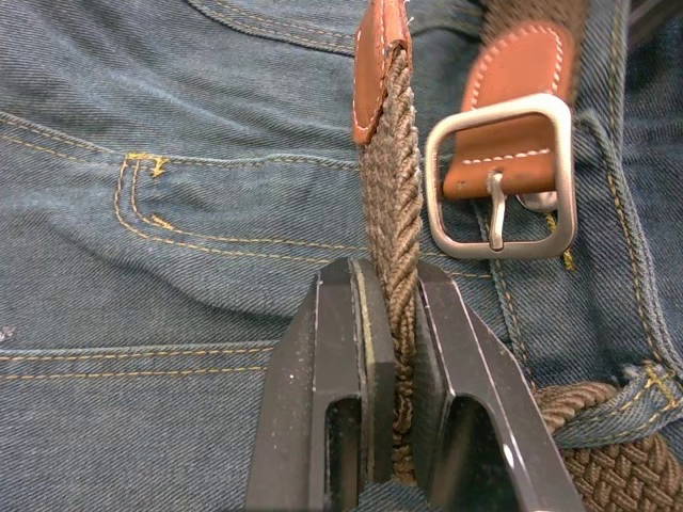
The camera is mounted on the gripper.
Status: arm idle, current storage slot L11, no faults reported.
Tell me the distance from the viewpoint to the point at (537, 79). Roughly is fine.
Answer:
Approx. 110 mm.
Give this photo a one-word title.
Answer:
Denim
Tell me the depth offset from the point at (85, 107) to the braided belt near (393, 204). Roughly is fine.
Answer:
Approx. -65 mm.
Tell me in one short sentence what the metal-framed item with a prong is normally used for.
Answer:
It is used to fasten a belt around the waist.
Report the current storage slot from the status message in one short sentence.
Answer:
The current storage slot is L11.
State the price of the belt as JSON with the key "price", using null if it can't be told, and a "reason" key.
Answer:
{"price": null, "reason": "The photo doesn't show what the belt cost."}
